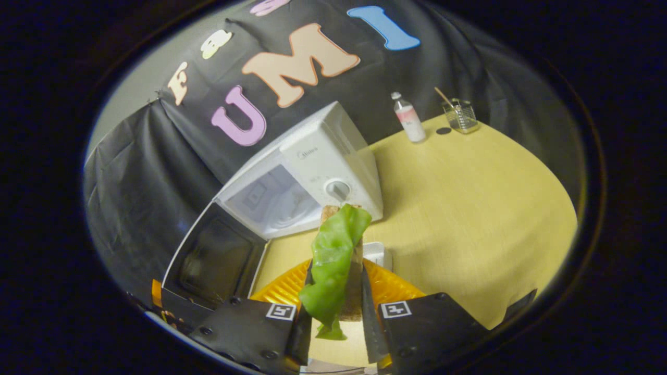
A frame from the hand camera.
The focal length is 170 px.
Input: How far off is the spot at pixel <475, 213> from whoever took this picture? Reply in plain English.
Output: The z-distance from the camera to the spot at pixel <475, 213> is 20.3 centimetres.
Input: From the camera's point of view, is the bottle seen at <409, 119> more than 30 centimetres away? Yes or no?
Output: yes
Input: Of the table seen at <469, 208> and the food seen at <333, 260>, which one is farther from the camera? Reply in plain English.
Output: From the camera's viewpoint, the farther of the food seen at <333, 260> and the table seen at <469, 208> is the table.
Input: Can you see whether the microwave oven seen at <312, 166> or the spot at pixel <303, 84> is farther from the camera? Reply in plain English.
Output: Depth comparison of the microwave oven seen at <312, 166> and the spot at pixel <303, 84>: the farther is the spot at pixel <303, 84>.
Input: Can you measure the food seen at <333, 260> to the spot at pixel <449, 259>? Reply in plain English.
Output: Between the food seen at <333, 260> and the spot at pixel <449, 259>, the distance is 20.6 centimetres.
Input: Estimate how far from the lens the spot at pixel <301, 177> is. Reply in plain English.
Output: From the lens, the spot at pixel <301, 177> is about 27.3 centimetres away.
